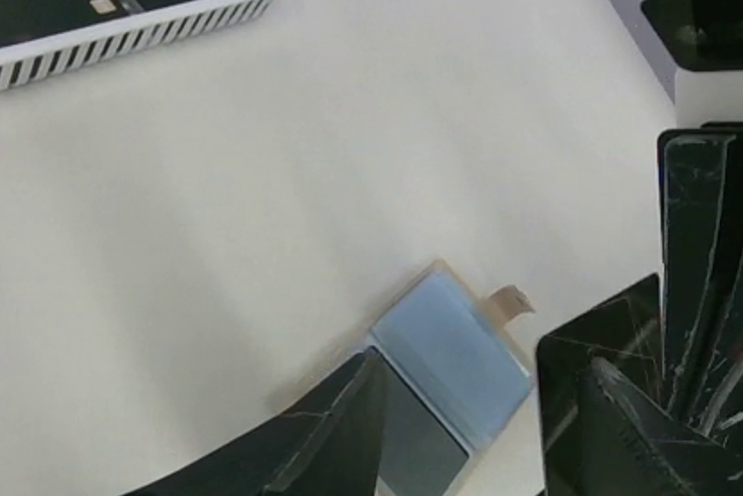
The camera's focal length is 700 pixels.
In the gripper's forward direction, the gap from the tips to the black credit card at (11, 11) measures 24.7 cm.
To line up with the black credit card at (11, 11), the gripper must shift left.
